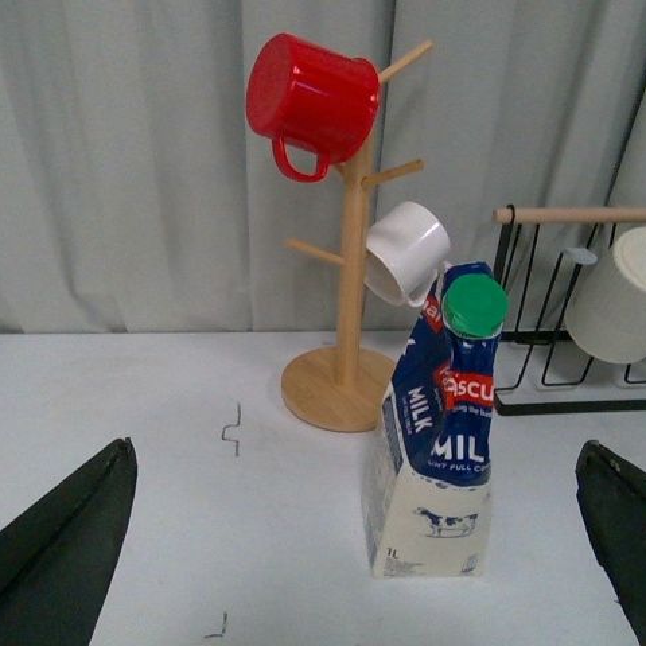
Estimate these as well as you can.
Query: Is it a move to the right to line the TCP up with the ribbed cream mug at (641, 276)?
Options: No | Yes
Result: Yes
Query: Determine if the end effector, advanced 0.2 meters along its pointing direction, would still be short of the small white mug at (408, 248).
Options: Yes | No
Result: Yes
Query: how far to the milk carton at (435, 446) from gripper tips in each direction
Options: left 0.06 meters, up 0.12 meters, forward 0.13 meters | right 0.06 meters, down 0.12 meters, forward 0.13 meters | right 0.06 meters, up 0.12 meters, forward 0.13 meters | left 0.06 meters, down 0.12 meters, forward 0.13 meters
Result: right 0.06 meters, down 0.12 meters, forward 0.13 meters
Query: The small white mug at (408, 248), left of the hand or right of it?
Options: left | right
Result: right
Query: How far away is the red mug at (311, 92) from the hand's fingertips?
Options: 0.55 meters | 0.29 meters
Result: 0.29 meters
Query: Still short of the wooden mug tree after the jaws advance 0.7 meters straight ahead?
Options: No | Yes
Result: No
